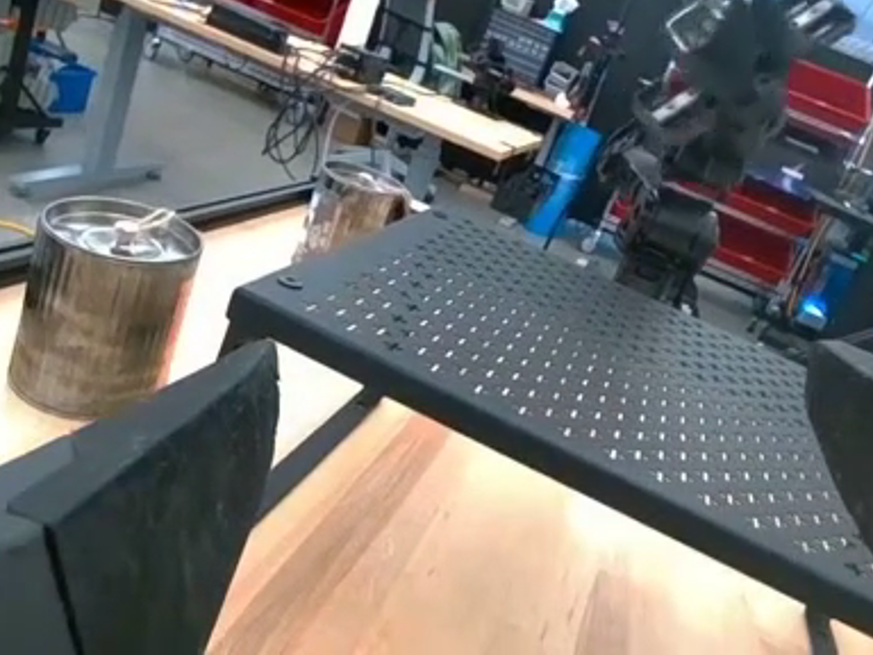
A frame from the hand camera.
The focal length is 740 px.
**Question:** With x increasing rightward, is the step dx from the image centre to the silver holder at 105,310 positive?
**Answer:** no

**Question:** Which half of the photo would you search to find the part of the perforated tray at 664,394, right or left?
**Answer:** right

